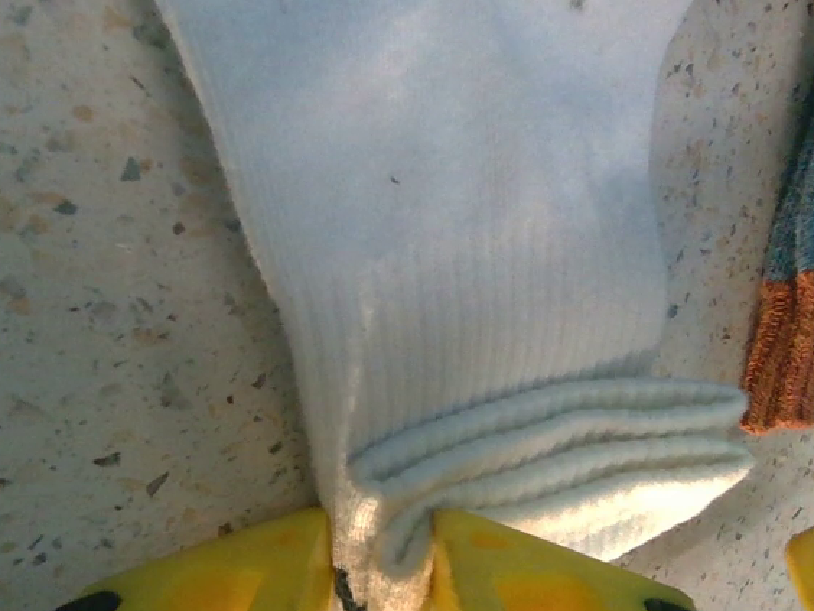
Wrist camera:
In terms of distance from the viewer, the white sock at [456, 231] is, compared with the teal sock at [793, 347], closer.
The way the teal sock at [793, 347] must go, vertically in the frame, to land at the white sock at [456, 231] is up.
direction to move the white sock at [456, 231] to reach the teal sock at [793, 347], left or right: right
